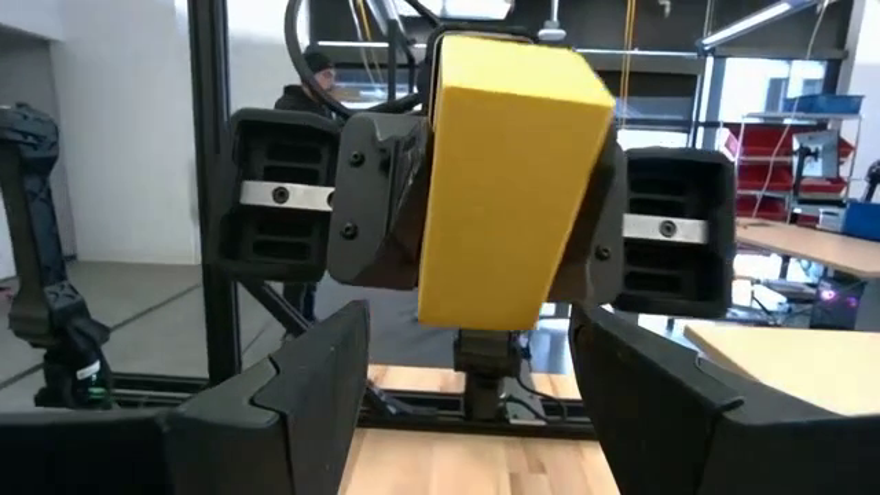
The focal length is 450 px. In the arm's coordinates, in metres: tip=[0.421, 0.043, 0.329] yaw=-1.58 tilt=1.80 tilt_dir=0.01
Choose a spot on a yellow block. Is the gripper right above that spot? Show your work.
Yellow block: pixel (524, 109)
Going straight down, the gripper lands at: (480, 319)
Offset right in the picture ~ 0.002 m
Offset up in the picture ~ -0.027 m (as if seen from straight overhead; perspective puts the point's pixel above the landing spot)
Picture right, in the arm's axes = (cos(yaw), sin(yaw)) = (cos(-1.58), sin(-1.58)) = (-0.009, -1.000)
Picture up, in the arm's axes = (-sin(yaw), cos(yaw)) = (1.000, -0.009)
Move = offset right * picture right + offset up * picture up = 0.002 * (-0.009, -1.000) + (-0.027) * (1.000, -0.009) = (-0.027, -0.002) m
New position = tip + move = (0.421, 0.043) + (-0.027, -0.002) = (0.394, 0.041) m
Distance to move = sqrt((-0.027)**2 + (-0.002)**2) = 0.027 m
Lined up (within 0.02 m)? 0.027 >= 0.02, so no
